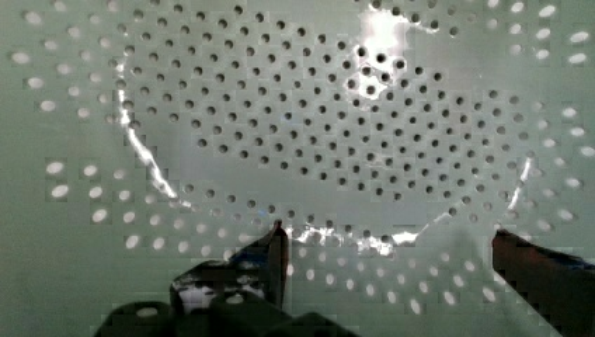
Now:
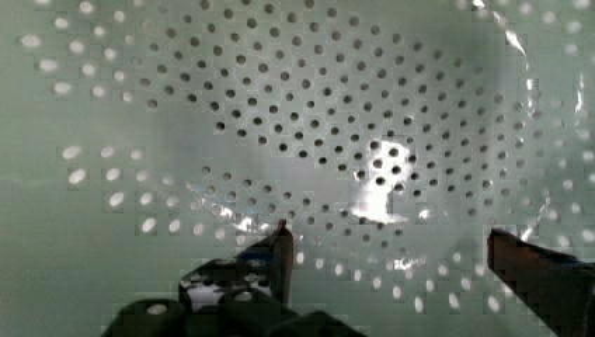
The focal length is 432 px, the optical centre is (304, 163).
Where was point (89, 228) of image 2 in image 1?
out of view
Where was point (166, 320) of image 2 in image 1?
on the gripper
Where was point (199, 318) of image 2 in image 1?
on the gripper
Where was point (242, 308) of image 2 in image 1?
on the gripper
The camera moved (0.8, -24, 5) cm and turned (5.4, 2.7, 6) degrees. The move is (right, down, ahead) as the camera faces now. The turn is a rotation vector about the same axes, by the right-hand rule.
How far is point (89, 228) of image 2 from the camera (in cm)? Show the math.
In image 1: out of view, so can't triangulate
Depth ~ 18.9 cm
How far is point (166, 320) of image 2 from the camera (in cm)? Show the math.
In image 1: it moves with the camera, so can't triangulate
Depth ~ 9.3 cm
